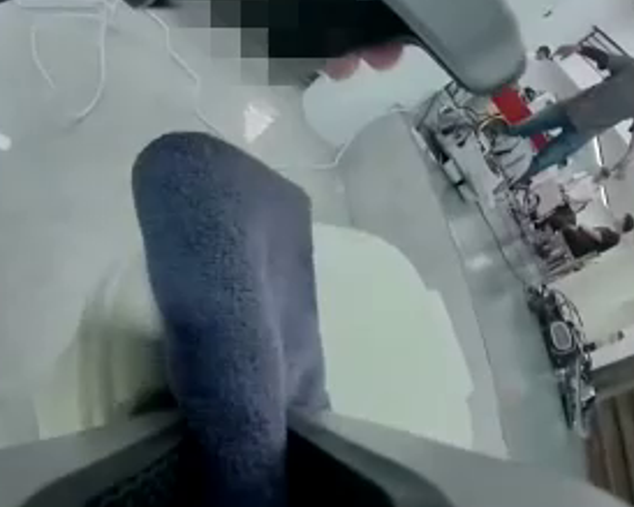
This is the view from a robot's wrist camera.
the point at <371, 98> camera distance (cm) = 127.6
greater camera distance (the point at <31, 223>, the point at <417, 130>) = point at <417, 130>
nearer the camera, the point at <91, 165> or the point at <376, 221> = point at <91, 165>
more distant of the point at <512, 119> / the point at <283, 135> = point at <512, 119>
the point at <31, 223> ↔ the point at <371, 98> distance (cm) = 120.6
